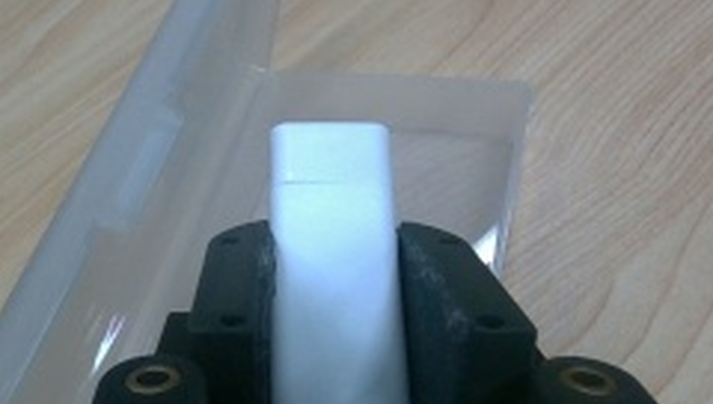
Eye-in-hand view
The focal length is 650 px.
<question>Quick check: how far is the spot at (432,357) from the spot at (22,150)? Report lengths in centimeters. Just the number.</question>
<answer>18.4</answer>
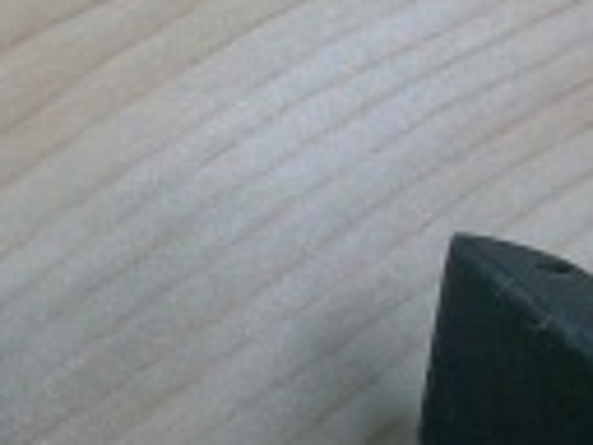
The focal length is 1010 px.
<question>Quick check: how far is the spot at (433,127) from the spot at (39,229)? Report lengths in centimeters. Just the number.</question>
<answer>5.2</answer>
